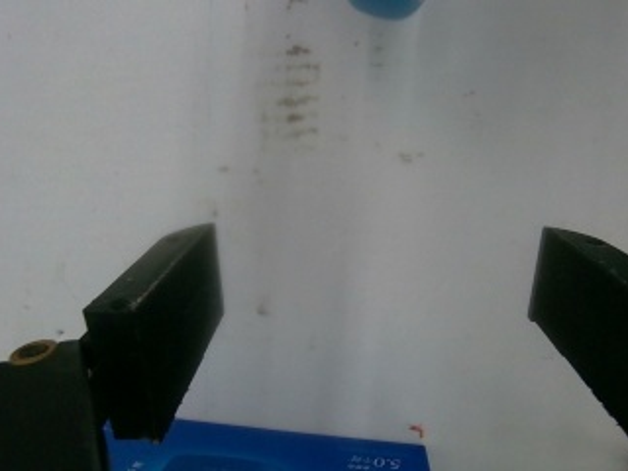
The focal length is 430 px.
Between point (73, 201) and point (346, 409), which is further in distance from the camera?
point (73, 201)

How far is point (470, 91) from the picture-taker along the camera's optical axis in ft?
0.91

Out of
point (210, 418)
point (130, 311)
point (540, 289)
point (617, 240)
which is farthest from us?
point (210, 418)

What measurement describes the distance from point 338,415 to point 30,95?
1.049 ft

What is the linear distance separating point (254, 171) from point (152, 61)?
10.7cm

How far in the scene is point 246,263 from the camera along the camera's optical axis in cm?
30.2

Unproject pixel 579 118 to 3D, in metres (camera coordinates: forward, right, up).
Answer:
(0.269, 0.174, 0.076)

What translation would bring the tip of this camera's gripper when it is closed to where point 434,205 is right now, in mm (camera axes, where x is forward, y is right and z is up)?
(170, 66, 28)

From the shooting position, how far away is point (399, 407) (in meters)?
0.29

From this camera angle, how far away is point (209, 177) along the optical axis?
303 millimetres

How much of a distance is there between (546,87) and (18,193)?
0.38m

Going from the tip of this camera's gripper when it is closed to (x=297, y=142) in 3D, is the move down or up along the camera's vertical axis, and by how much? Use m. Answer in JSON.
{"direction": "up", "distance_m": 0.071}

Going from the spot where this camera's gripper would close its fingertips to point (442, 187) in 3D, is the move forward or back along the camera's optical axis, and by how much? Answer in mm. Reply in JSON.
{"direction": "forward", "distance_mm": 169}

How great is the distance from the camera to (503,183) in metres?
0.28

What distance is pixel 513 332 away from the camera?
0.918 feet

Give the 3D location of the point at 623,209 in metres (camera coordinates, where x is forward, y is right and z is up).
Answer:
(0.268, 0.203, 0.017)

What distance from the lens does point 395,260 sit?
0.29 meters

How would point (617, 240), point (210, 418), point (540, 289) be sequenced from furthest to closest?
point (210, 418)
point (617, 240)
point (540, 289)

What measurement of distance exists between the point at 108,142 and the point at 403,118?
0.686 feet

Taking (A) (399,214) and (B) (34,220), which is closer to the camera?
(A) (399,214)

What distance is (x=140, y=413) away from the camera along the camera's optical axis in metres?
0.07

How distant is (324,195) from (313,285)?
0.06 m

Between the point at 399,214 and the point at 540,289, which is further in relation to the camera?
the point at 399,214

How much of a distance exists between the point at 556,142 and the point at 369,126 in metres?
0.12

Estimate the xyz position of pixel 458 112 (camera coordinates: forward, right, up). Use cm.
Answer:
(27.8, 9.6, 8.1)

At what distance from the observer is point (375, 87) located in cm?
28.5

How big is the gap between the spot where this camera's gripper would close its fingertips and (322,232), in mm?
181
